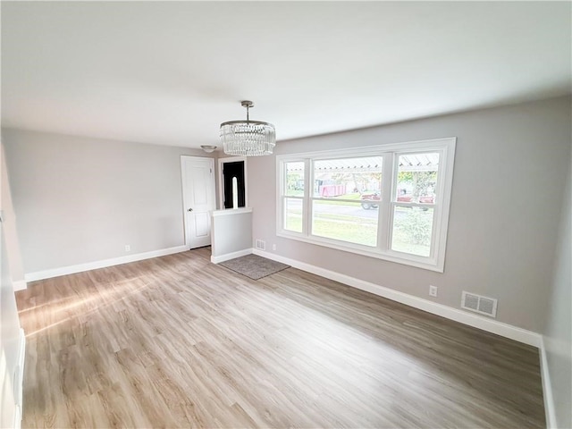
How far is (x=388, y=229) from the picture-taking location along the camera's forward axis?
313cm

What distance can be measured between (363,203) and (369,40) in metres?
2.39

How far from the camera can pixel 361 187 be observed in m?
3.41

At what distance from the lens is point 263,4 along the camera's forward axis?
99cm

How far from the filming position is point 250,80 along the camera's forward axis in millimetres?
1735

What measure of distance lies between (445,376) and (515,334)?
1.05 metres

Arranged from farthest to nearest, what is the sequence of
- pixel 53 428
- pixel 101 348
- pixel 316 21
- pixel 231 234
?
pixel 231 234
pixel 101 348
pixel 53 428
pixel 316 21

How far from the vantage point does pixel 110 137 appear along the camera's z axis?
12.8ft

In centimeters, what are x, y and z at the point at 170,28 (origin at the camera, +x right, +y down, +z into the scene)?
(-56, -90, 113)

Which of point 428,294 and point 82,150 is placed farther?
point 82,150

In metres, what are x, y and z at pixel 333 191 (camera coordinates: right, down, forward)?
(0.76, -0.36, 3.74)

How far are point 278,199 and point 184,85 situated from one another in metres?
2.80

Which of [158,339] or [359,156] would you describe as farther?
[359,156]

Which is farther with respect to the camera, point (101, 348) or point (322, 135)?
point (322, 135)

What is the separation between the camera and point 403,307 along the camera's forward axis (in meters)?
2.93

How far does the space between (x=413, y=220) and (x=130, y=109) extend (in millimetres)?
3428

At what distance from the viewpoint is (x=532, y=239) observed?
2174 mm

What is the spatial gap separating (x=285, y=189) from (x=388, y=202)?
1.92 meters

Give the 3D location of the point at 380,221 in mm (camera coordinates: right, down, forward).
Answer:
(1285, 91, 3197)

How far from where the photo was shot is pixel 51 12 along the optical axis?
1023mm

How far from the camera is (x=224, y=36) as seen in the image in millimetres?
1201

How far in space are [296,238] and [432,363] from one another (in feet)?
8.54

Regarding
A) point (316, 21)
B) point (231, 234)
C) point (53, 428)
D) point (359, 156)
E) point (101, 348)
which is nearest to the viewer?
point (316, 21)
